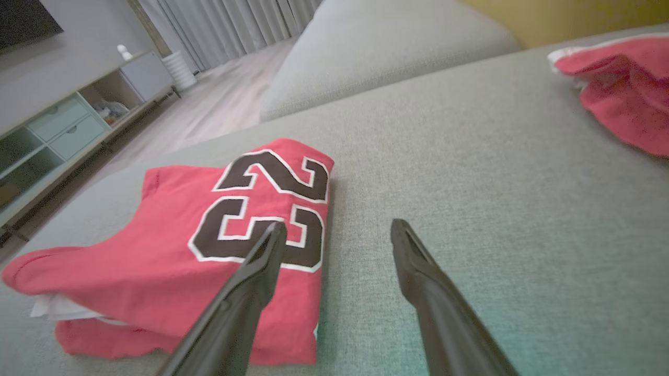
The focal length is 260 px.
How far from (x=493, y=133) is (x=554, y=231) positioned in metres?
0.094

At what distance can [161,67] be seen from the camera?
2.478 metres

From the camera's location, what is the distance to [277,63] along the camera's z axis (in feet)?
7.709

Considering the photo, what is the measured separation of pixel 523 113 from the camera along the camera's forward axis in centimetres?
20.2

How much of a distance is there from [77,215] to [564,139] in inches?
23.19

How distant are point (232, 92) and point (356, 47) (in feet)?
6.361

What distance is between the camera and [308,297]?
0.133 m

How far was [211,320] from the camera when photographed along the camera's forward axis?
0.064m

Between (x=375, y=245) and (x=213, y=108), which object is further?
(x=213, y=108)

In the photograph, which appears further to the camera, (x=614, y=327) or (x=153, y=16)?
(x=153, y=16)

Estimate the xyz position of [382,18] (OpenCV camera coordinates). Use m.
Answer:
(0.124, -0.494, 0.657)

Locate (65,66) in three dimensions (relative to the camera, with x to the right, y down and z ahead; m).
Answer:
(-2.153, -1.141, 1.920)

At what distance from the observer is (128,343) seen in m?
0.165

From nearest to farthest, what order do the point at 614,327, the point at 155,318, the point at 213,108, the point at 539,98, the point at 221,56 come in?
the point at 614,327 < the point at 155,318 < the point at 539,98 < the point at 213,108 < the point at 221,56

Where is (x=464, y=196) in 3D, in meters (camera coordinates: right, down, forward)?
(0.083, -0.008, 0.164)

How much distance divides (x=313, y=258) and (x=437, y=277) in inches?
3.17

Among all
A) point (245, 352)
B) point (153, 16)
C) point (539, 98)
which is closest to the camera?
point (245, 352)

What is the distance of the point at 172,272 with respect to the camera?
5.32 inches

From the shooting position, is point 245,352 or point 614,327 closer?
point 245,352

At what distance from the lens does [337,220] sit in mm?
184

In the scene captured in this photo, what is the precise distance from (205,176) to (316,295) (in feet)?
0.522

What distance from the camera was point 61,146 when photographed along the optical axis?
1.593 metres

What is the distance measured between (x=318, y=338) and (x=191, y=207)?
4.74 inches
